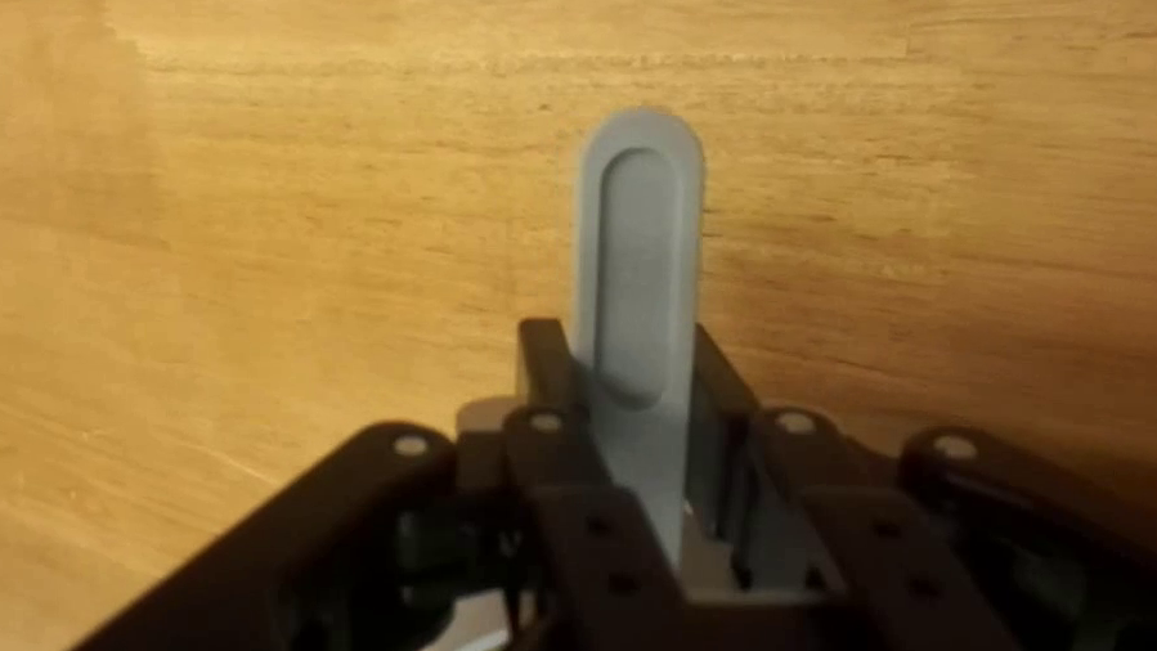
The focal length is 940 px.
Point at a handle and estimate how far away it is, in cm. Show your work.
Pixel: (640, 270)
Endpoints: (573, 334), (695, 339)
Span in the image = √((695 − 573)² + (339 − 334)²) = 122 px
Physical span ≈ 1.9 cm
Distance = focal length × physical span ÷ span in the image = 940 × 1.9 ÷ 122 = 14.6 cm
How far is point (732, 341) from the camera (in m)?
0.243
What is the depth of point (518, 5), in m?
0.250
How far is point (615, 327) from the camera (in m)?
0.147
